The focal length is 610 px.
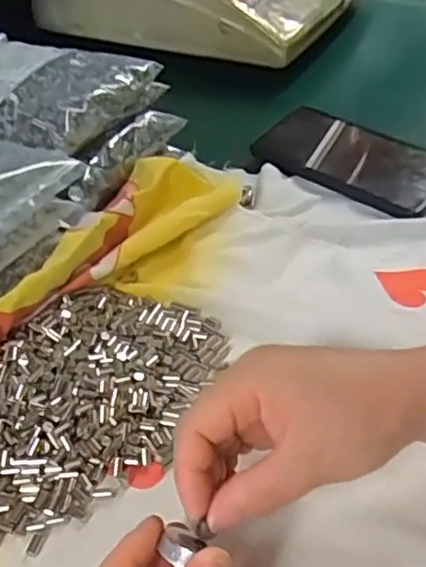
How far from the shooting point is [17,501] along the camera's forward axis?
1.040 feet

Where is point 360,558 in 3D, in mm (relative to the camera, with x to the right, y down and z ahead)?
(73, 135, 286)

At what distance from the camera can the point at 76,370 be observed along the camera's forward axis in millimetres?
372

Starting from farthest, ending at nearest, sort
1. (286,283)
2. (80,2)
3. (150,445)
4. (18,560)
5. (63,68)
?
(80,2) → (63,68) → (286,283) → (150,445) → (18,560)

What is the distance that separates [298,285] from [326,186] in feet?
0.40

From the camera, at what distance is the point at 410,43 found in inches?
31.69

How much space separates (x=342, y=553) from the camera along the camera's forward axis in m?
0.29

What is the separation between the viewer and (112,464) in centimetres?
33.2

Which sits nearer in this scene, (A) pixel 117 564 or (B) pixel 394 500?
(A) pixel 117 564

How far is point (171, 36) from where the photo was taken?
711mm

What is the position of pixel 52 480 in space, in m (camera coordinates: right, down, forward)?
(-0.090, 0.110, 0.326)

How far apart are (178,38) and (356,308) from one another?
41.8 centimetres

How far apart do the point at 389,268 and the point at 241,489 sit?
0.26 m

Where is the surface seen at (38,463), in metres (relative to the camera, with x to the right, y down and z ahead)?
(-0.099, 0.102, 0.331)

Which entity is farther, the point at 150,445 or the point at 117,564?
the point at 150,445

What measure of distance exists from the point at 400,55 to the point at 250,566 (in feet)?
2.26

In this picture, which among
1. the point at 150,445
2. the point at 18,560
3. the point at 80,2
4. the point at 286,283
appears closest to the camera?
the point at 18,560

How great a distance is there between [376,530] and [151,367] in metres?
0.17

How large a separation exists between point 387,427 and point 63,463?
0.18 metres

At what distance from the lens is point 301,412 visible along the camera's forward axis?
241 millimetres

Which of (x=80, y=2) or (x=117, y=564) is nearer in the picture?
(x=117, y=564)

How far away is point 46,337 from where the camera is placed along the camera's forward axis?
395 mm

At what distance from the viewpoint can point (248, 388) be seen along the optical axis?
249mm
